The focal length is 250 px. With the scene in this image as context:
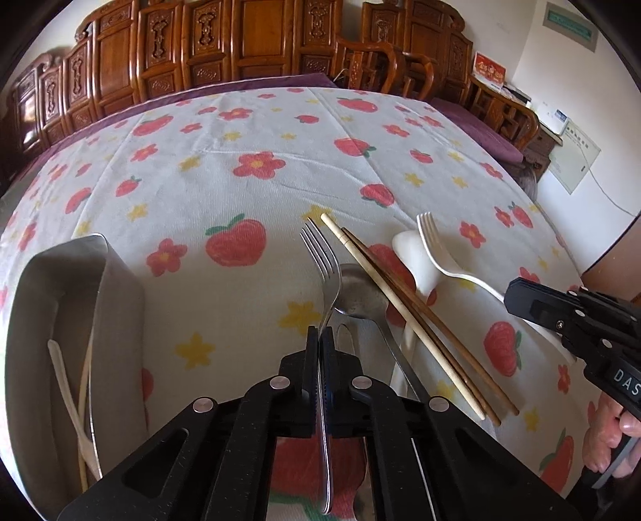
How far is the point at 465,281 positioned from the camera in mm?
190

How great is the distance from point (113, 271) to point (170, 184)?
0.488ft

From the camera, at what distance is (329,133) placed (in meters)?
0.30

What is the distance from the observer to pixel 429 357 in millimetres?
152

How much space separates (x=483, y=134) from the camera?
699 millimetres

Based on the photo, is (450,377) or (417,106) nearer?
(450,377)

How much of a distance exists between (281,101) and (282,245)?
0.33m

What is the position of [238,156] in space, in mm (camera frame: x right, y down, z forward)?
(-94, -133, 249)

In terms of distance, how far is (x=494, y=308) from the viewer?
17.9cm

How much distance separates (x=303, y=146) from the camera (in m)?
0.27

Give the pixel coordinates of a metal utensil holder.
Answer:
(60, 321)

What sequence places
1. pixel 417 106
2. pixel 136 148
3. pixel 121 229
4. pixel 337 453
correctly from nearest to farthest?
1. pixel 337 453
2. pixel 121 229
3. pixel 136 148
4. pixel 417 106

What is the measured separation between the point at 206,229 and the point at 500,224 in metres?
0.33

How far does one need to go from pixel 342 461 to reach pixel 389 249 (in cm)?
16.1

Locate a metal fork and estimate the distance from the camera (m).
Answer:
(321,257), 0.186 m

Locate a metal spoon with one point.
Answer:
(361, 293)

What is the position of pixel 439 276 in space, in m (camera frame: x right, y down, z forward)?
(0.087, 0.003, 0.165)

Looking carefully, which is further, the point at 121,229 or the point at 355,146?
the point at 355,146

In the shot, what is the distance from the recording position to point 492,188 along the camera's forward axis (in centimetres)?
29.5

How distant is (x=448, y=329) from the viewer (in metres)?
0.15
